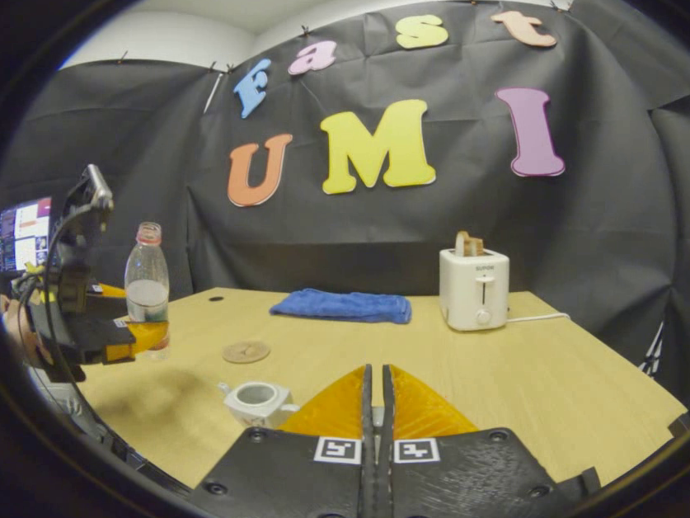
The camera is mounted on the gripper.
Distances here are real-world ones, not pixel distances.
As the crow flies, point [579, 204] to point [412, 235] is 48.2 cm.
Of point [412, 235] and point [223, 94], the shallower in depth is point [412, 235].
distance from point [441, 115] to point [302, 126] is roughly 50.4 cm
Relative to the camera, point [562, 306] sits at a depth of 52.4 cm.
The distance between the lens and point [346, 82] is 74.6 cm.
When point [441, 115] and point [579, 204] are compared by distance to the camera, the closer is point [579, 204].
Point [302, 126] has a depth from the camera of 84.8 cm.
